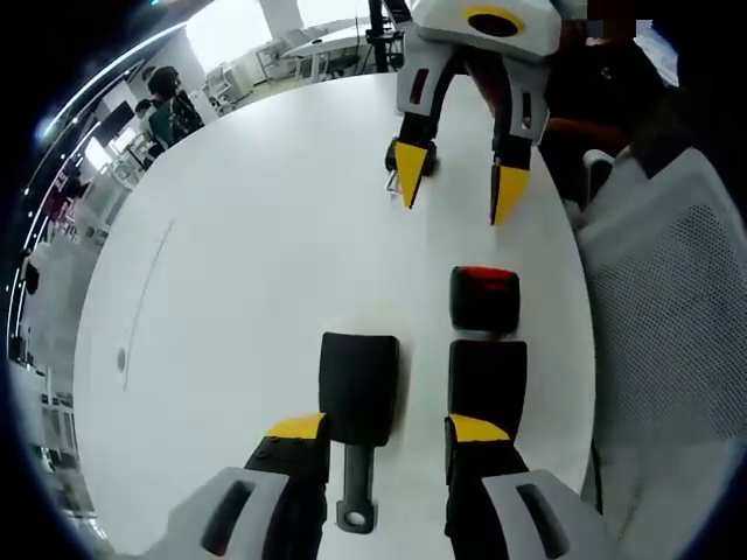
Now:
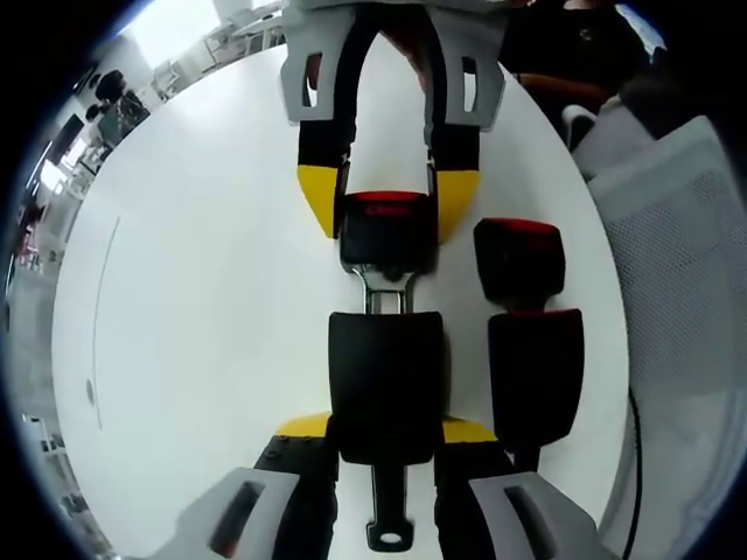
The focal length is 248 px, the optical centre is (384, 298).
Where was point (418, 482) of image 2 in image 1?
[381, 466]
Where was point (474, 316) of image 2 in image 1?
[442, 341]
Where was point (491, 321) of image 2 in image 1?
[453, 344]
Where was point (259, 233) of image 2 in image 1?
[293, 260]
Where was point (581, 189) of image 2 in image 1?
[568, 239]
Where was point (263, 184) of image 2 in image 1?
[300, 221]
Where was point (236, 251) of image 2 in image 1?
[274, 270]
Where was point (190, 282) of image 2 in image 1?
[235, 288]
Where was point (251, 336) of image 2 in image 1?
[277, 334]
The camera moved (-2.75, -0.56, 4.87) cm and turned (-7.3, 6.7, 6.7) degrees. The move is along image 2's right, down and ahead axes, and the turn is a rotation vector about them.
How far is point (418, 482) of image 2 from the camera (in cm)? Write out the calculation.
In image 1: (381, 466)
Lens distortion: too large to triangulate
Depth ≈ 11.5 cm
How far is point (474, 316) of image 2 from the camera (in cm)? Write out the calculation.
In image 1: (442, 341)
Lens distortion: small
Without the rotation = (442, 341) rotated by (7.3, -6.7, -6.7) degrees = (414, 303)
Shift in x = 414 − 474 = -60 px
Pixels from centre = 414 − 384 = 30 px
Depth = (focal length × move right − pixels from centre × move ahead) ÷ shift = (248 × (-2.75) − 30 × 4.87) ÷ (-60) = (-682 − 146.1) ÷ (-60) = -828.1 ÷ (-60) = 13.8 cm
